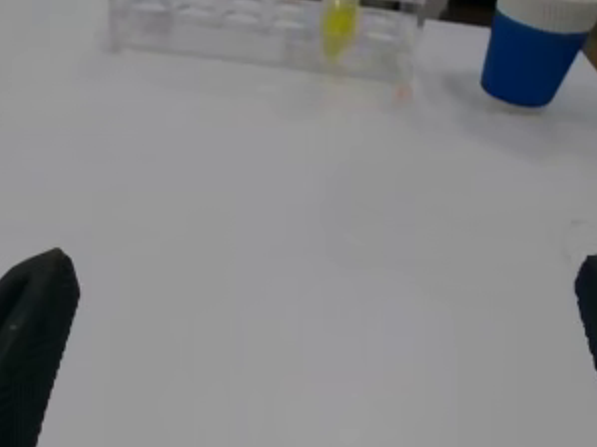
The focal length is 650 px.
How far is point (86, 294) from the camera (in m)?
0.314
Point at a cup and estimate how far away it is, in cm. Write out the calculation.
Location: (552, 2)
Edges: (491, 27), (581, 45)
Size in pixels = sqrt((581 - 491)^2 + (45 - 27)^2) = 92 px
Physical size: about 6.5 cm
Depth = focal length * physical size / size in pixels = 650 * 6.5 / 92 = 45.9 cm
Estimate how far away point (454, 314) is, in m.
0.335
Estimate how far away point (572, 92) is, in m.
0.548
